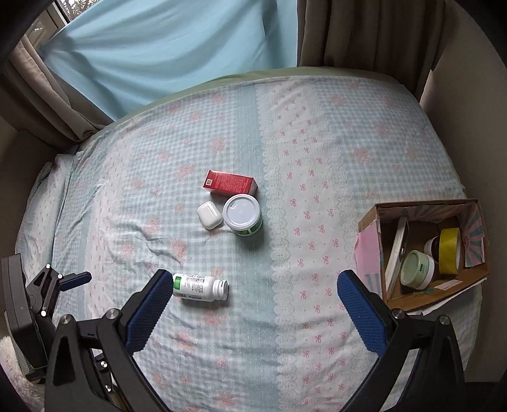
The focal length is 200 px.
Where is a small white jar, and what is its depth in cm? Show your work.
Pixel: (241, 213)
Edge pixels: (223, 220), (260, 210)
Apparent span = √((260 − 223)² + (220 − 210)²) = 38 px
Actual span ≈ 6.9 cm
Depth = focal length × actual span / apparent span = 200 × 6.9 / 38 = 36.3 cm
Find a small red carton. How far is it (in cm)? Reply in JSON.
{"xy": [222, 183], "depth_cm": 39.1}
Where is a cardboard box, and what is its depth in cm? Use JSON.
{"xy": [375, 255], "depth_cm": 25.0}
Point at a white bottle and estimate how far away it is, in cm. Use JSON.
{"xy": [189, 286], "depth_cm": 32.6}
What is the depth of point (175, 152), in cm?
49.2
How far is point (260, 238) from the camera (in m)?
0.38
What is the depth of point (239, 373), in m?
0.29
